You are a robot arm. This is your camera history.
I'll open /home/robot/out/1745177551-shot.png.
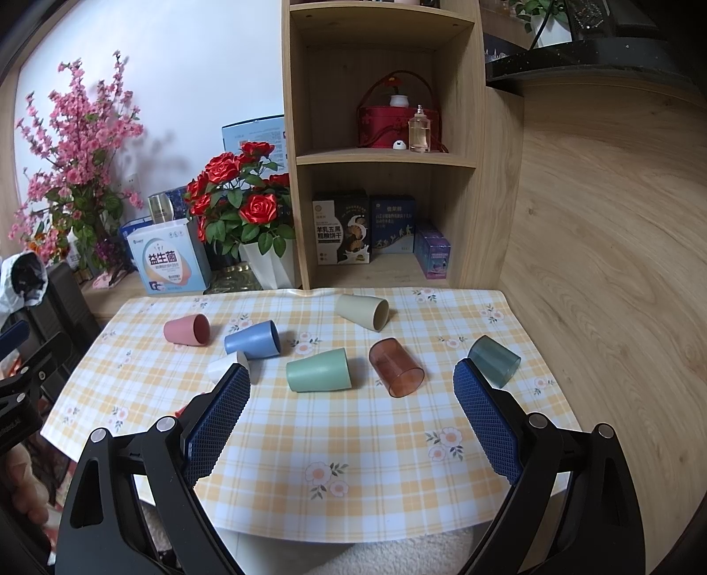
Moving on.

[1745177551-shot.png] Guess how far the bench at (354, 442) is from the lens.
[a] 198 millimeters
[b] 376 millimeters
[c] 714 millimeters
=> b
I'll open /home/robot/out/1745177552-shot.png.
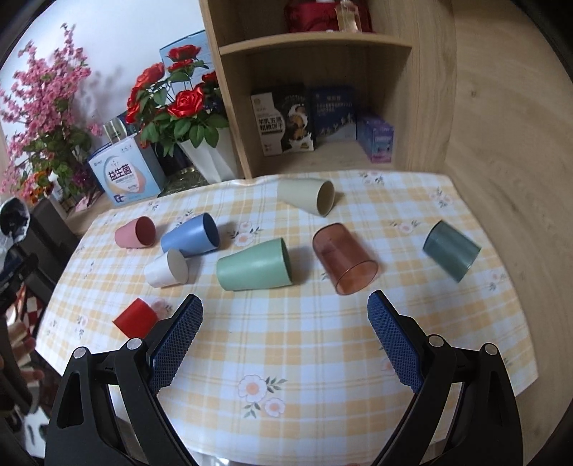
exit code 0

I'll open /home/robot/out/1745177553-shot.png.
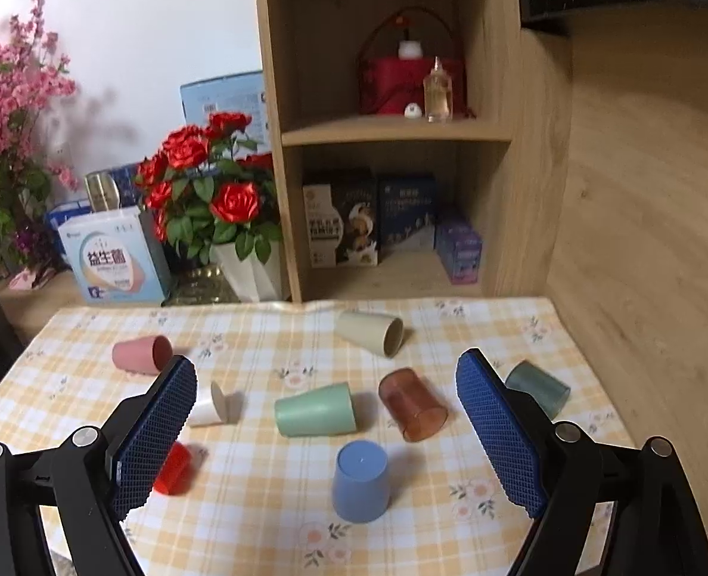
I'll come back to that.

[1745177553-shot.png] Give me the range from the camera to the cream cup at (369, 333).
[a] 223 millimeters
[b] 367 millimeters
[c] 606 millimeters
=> c
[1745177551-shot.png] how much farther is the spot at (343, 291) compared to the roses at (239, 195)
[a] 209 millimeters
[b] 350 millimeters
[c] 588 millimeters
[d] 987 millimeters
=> a
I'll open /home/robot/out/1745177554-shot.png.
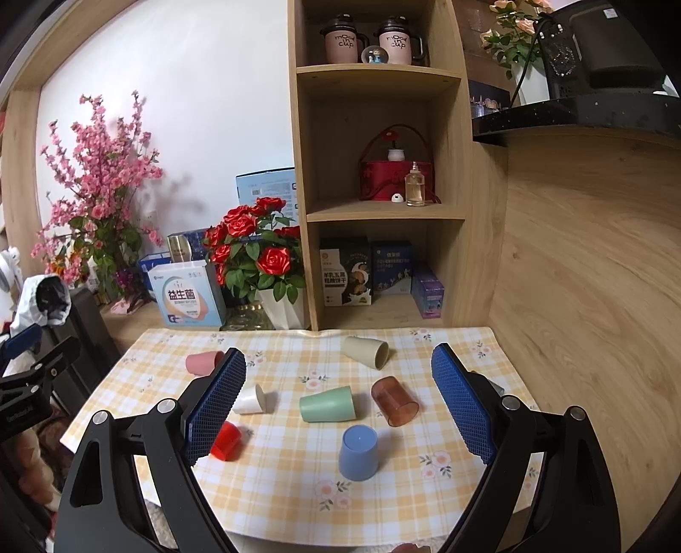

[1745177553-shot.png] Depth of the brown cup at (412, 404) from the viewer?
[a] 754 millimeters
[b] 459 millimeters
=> b
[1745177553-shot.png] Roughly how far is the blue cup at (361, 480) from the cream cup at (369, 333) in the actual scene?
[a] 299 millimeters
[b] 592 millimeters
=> a
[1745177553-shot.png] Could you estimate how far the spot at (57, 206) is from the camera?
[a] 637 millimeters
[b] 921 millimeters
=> b
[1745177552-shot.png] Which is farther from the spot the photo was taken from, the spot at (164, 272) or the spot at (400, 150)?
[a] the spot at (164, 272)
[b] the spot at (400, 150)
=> b
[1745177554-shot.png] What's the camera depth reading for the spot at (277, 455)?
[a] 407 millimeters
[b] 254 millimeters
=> a
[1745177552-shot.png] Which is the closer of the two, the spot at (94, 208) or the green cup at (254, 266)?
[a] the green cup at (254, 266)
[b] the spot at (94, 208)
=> a
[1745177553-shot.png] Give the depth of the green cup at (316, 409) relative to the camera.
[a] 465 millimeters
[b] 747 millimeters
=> a
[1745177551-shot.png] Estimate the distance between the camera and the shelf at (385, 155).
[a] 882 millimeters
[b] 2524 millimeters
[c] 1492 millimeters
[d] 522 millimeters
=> d
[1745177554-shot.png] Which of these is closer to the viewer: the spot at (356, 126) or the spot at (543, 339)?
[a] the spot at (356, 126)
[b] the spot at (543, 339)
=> b
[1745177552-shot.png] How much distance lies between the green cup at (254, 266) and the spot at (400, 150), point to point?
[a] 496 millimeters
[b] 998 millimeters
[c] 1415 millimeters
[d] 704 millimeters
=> a
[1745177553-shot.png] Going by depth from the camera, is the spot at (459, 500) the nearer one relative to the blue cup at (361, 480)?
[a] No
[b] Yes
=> a
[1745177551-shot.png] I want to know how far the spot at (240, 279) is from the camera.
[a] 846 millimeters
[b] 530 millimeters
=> a
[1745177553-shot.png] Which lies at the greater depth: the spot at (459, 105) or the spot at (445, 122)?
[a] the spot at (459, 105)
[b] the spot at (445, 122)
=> a
